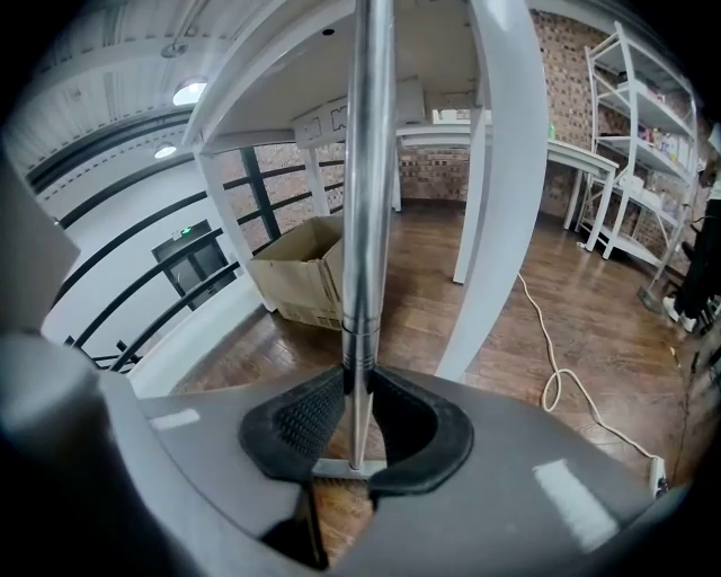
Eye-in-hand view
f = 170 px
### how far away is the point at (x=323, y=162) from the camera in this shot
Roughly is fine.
105 cm

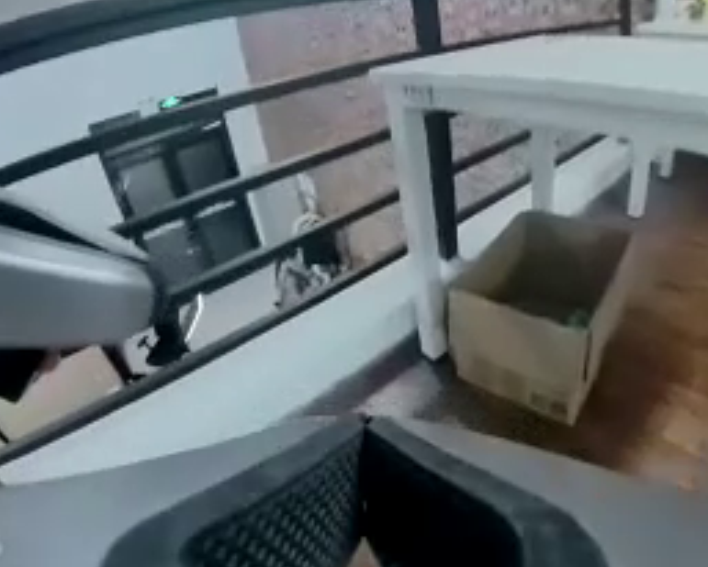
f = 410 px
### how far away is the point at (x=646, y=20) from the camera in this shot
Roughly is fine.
155 cm

